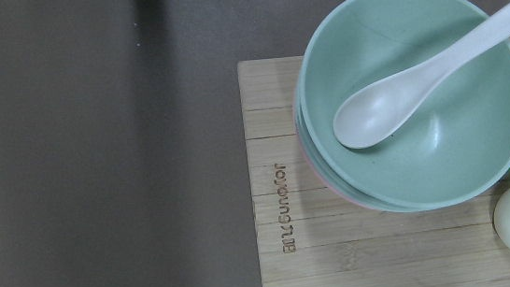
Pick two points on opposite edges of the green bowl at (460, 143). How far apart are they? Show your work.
Real size ≈ 13.4 cm
Edges: (334, 9), (491, 184)
Size in pixels = √((491 − 334)² + (184 − 9)²) = 235 px
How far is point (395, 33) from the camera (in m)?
0.291
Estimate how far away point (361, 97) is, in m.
0.285
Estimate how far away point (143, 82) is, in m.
0.347
